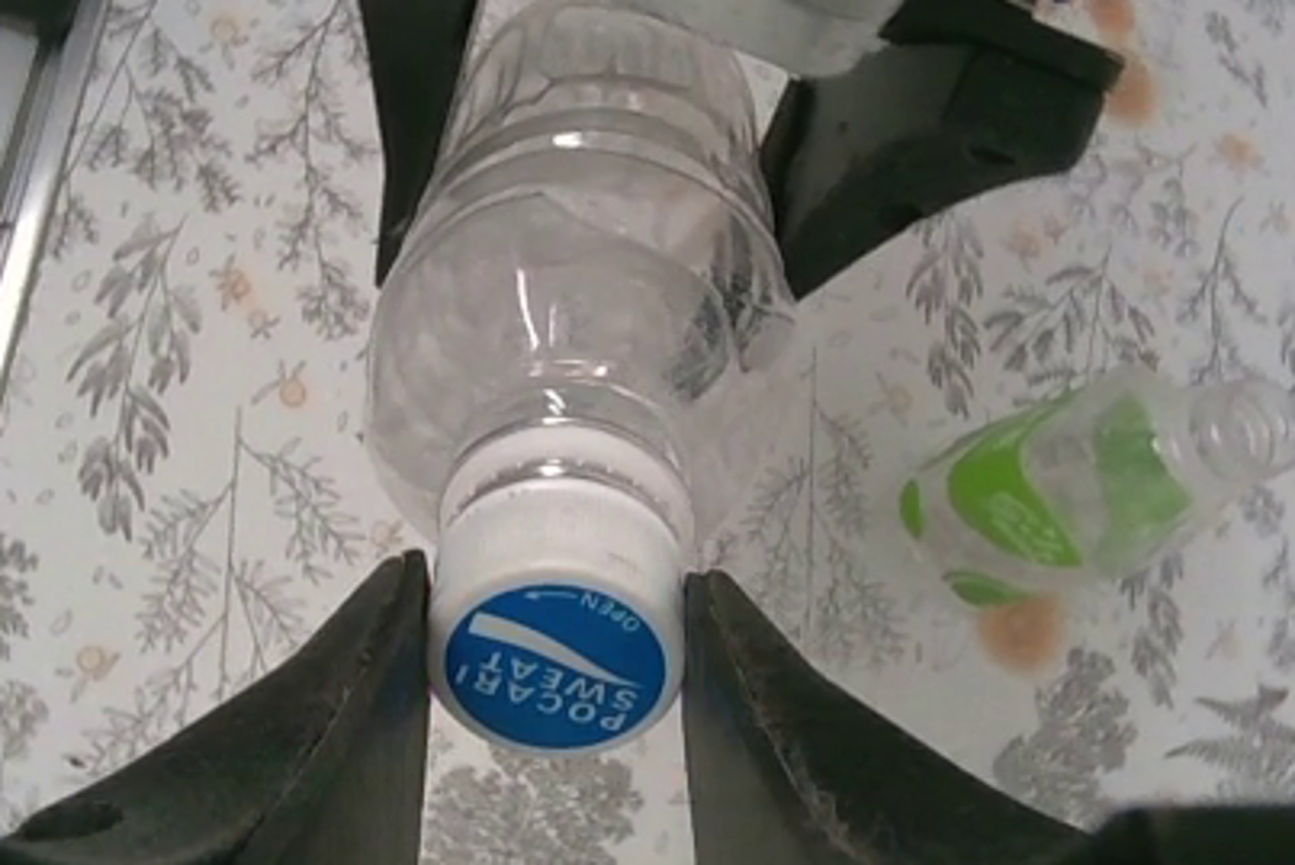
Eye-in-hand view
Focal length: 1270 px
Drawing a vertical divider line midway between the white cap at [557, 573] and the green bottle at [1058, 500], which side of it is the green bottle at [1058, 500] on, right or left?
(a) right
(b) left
(a)
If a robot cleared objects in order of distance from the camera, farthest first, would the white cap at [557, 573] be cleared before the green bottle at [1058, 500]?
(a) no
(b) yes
(a)
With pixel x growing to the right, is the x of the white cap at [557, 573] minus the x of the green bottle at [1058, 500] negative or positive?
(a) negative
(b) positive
(a)
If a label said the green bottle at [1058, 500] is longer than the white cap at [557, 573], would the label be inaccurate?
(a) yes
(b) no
(b)
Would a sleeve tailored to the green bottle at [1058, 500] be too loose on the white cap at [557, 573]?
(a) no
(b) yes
(b)
